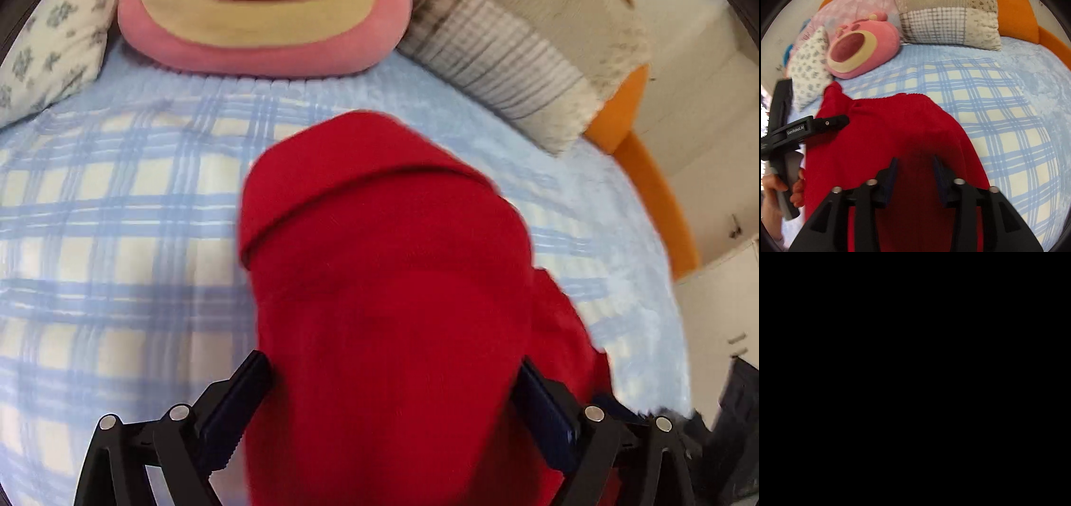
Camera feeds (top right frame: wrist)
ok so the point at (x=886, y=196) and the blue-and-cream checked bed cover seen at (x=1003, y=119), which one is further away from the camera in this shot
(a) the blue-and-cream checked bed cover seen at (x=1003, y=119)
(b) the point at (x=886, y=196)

a

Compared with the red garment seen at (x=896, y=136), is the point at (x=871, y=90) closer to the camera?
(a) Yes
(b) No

b

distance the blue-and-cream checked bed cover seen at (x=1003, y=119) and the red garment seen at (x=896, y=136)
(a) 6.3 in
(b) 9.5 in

a

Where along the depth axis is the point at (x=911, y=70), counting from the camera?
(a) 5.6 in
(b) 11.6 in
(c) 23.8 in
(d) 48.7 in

b

